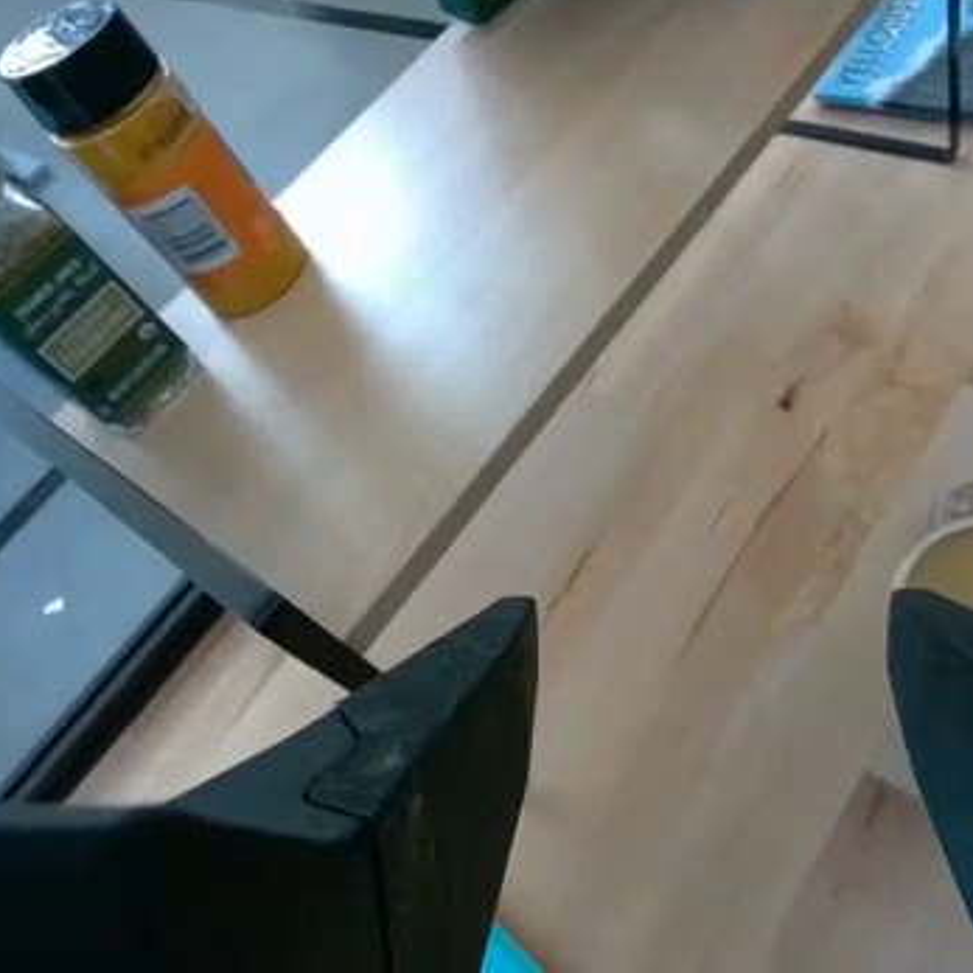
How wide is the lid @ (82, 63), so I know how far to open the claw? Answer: around 1.7 in
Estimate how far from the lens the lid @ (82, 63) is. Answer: around 11.4 in
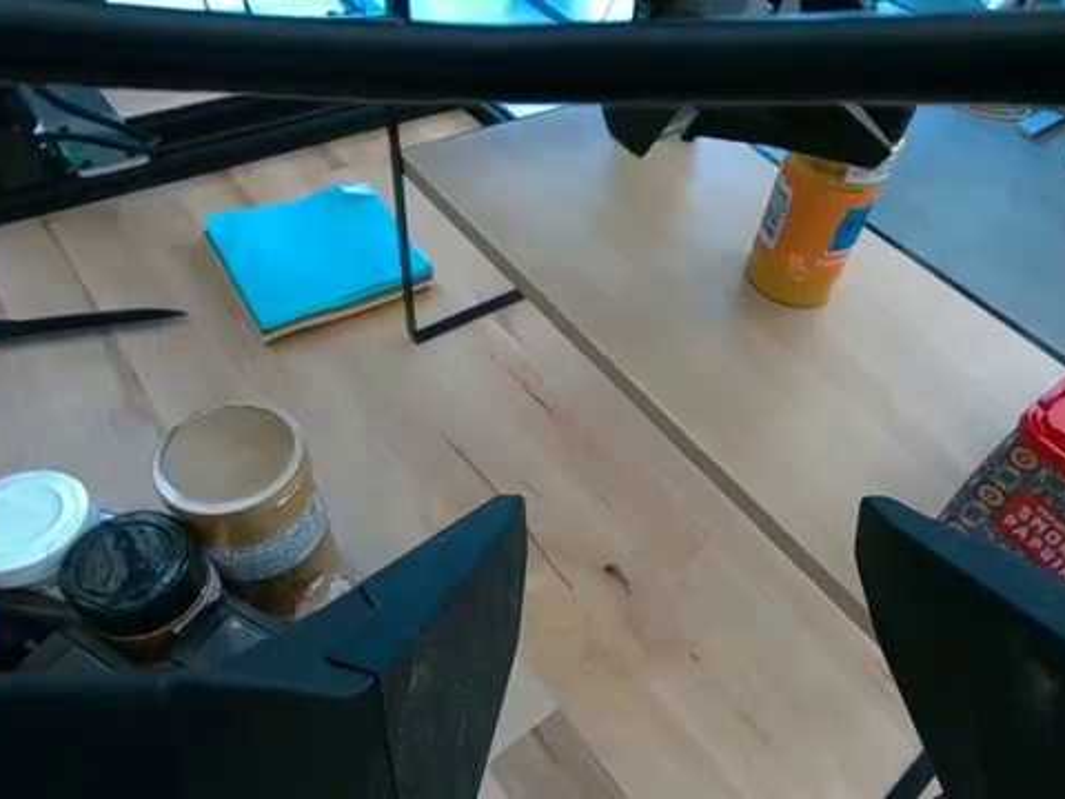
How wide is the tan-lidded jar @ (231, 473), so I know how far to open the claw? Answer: around 2.1 in
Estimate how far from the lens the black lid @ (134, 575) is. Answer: around 10.6 in
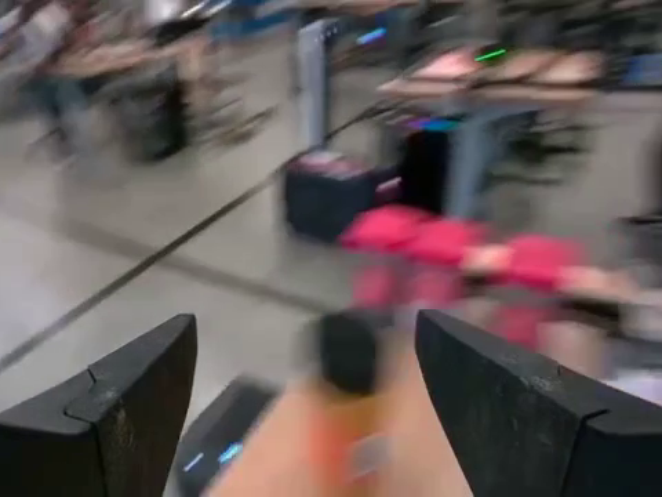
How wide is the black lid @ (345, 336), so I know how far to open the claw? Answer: around 1.2 in
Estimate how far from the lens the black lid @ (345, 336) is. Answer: around 9.1 in
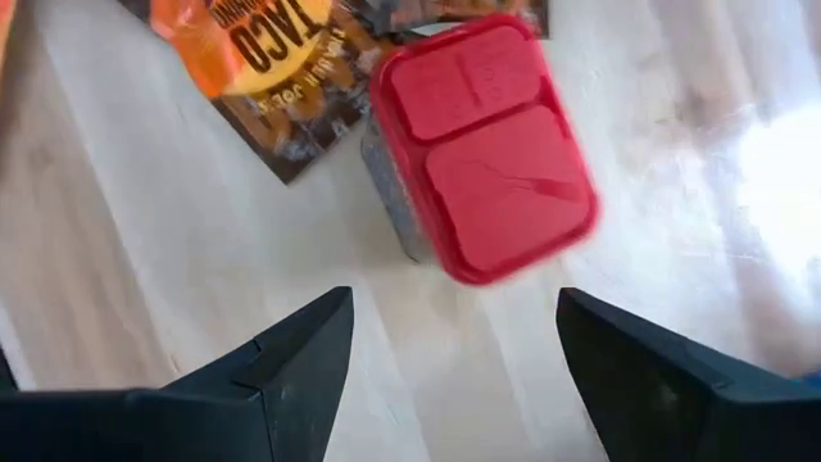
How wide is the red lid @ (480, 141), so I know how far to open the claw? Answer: around 1.8 in
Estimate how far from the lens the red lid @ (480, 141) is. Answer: around 4.3 in
